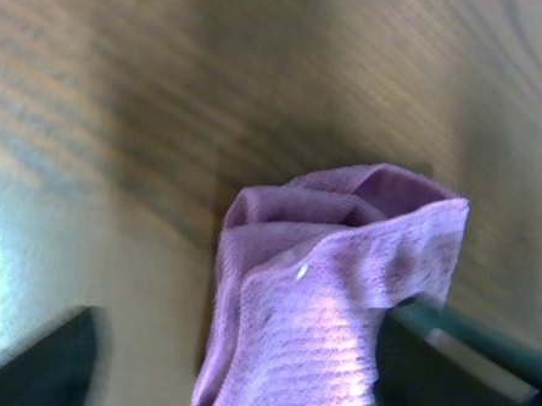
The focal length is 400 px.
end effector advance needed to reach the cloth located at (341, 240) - 63mm.
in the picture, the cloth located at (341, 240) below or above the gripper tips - Above.
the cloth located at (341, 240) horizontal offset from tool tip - Right by 45mm.
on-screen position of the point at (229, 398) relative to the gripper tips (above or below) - Below.
